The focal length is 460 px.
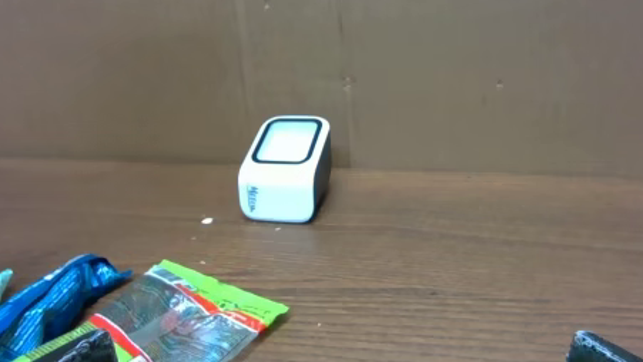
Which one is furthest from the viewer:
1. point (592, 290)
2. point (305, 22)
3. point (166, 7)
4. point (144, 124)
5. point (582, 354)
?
point (144, 124)

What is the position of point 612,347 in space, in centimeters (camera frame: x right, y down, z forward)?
(5.2, 3.0, 8.0)

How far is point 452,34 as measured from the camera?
56.5 cm

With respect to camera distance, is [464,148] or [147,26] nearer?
[464,148]

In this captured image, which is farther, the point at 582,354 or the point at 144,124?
the point at 144,124

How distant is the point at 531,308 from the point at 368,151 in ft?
1.120

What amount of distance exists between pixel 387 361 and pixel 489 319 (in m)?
0.093

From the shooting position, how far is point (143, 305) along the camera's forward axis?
1.244 feet

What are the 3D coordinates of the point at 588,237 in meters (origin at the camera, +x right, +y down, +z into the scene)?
(0.268, 0.057, 0.452)

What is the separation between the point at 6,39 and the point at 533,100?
80.7 cm

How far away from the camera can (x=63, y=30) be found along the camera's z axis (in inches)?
28.46

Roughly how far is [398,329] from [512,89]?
0.359 m

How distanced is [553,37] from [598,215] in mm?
213

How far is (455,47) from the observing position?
0.570 meters

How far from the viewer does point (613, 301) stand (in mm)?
366

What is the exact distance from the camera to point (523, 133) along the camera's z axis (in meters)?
0.586

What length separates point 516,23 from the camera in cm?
53.9

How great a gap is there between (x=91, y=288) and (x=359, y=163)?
384 mm

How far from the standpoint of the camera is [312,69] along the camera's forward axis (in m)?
0.634

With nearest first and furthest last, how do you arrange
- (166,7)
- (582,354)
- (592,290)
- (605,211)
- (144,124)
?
(582,354) → (592,290) → (605,211) → (166,7) → (144,124)

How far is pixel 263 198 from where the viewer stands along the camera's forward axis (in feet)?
1.741

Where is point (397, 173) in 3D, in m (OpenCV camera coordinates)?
(0.104, -0.011, 0.634)
